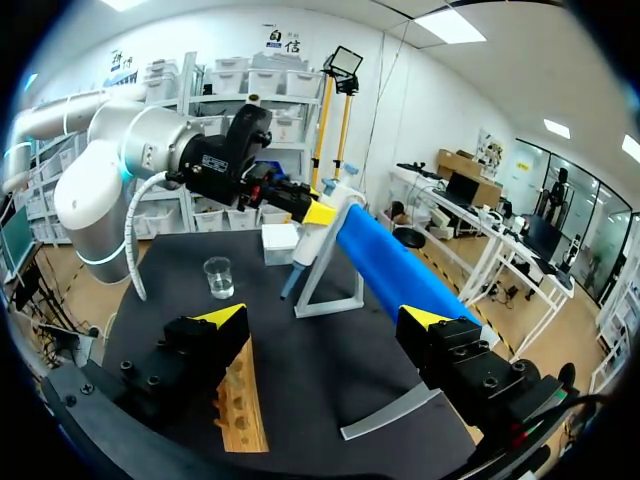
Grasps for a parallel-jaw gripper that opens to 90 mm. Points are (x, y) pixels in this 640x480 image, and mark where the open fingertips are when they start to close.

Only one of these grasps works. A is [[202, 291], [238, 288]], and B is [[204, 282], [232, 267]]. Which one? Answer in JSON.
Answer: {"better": "B", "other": "misses"}

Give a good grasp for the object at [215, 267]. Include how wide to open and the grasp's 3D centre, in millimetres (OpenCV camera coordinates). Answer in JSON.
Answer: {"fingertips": [[202, 278], [235, 271]], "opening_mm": 85, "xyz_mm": [-247, 94, 444]}

